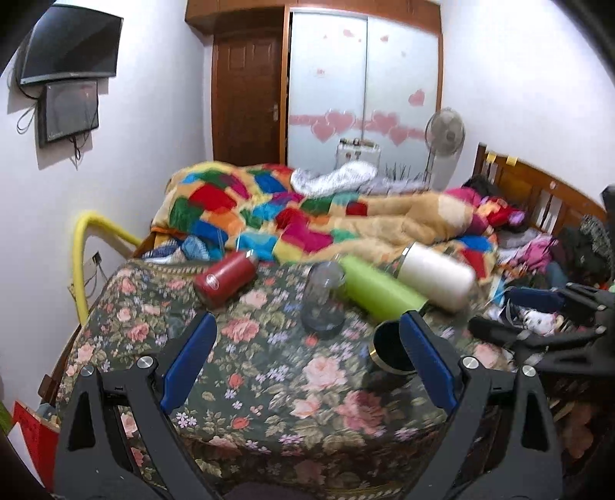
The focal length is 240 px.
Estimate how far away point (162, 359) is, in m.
0.068
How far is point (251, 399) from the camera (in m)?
0.248
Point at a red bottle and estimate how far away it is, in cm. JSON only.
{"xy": [218, 284], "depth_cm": 35.7}
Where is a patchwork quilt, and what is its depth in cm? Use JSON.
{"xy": [223, 204], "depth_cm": 77.2}
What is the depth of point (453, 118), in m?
1.430
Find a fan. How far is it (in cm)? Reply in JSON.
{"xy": [445, 130], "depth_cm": 147.5}
